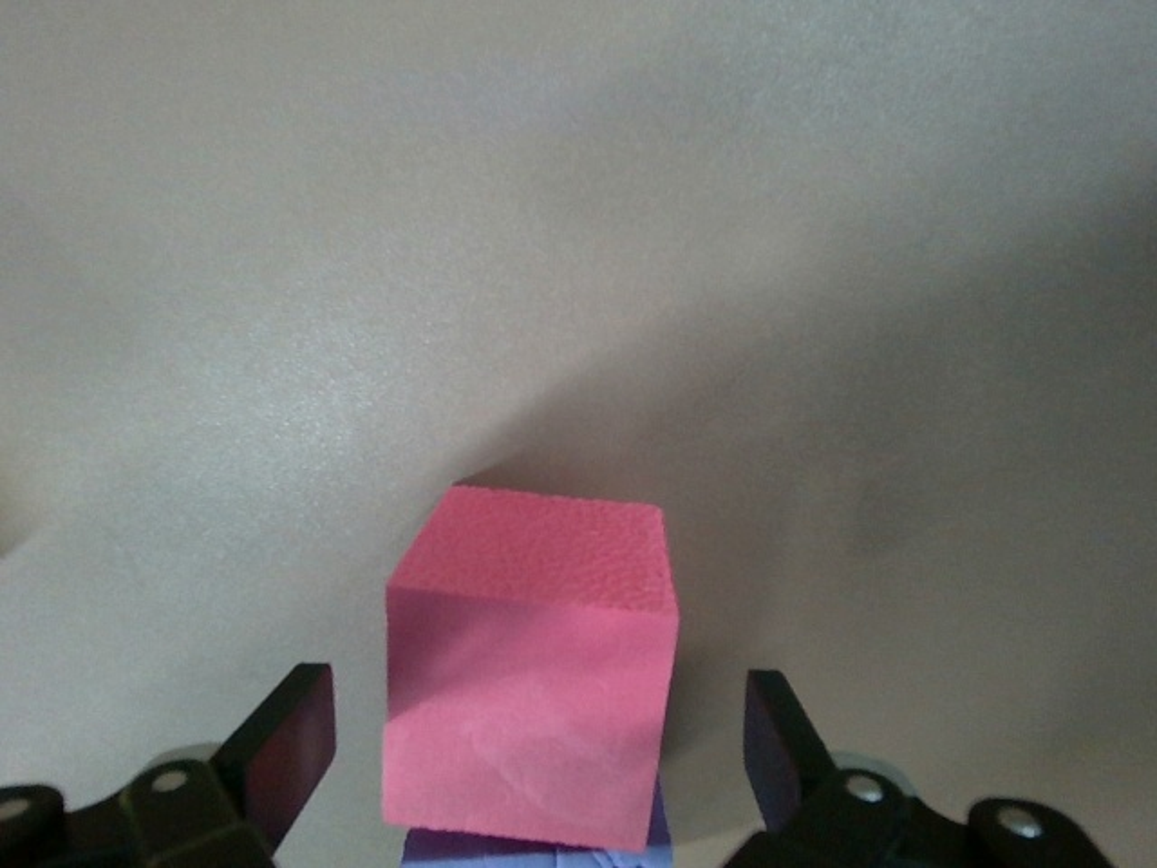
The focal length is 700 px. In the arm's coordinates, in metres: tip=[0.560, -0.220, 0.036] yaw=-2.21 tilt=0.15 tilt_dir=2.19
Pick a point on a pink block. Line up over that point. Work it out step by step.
Pink block: pixel (530, 698)
Going straight down, the gripper lands at: (540, 706)
Offset right in the image ≈ 0.001 m
Offset up in the image ≈ 0.013 m
Image right, in the arm's axes = (cos(yaw), sin(yaw)) = (cos(-2.21), sin(-2.21)) = (-0.597, -0.803)
Image up, in the arm's axes = (-sin(yaw), cos(yaw)) = (0.803, -0.597)
Move = offset right * image right + offset up * image up = 0.001 * (-0.597, -0.803) + 0.013 * (0.803, -0.597) = (0.010, -0.009) m
New position = tip + move = (0.560, -0.220) + (0.010, -0.009) = (0.570, -0.229) m
Length of the move = sqrt(0.010^2 + (-0.009)^2) = 0.013 m
Lined up already (within 0.02 m)? 0.013 < 0.02, so yes
